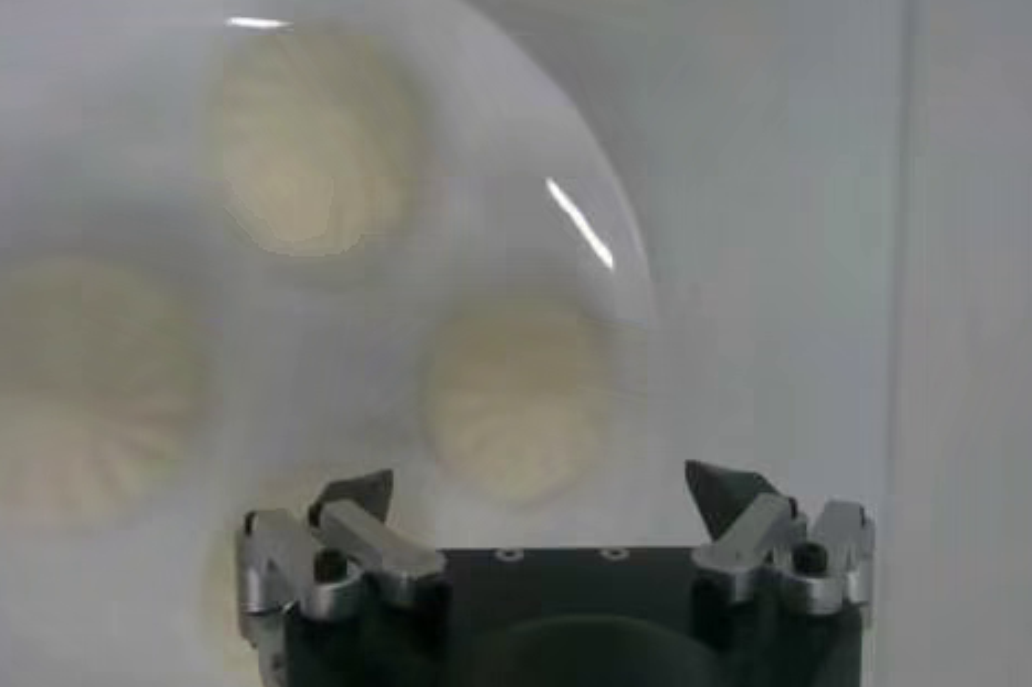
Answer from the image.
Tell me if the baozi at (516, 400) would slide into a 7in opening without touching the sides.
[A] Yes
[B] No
A
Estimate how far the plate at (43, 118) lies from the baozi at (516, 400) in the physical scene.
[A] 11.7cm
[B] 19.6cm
B
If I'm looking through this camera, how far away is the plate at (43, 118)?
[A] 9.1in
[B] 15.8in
A
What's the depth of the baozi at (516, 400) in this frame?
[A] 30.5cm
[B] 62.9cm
A
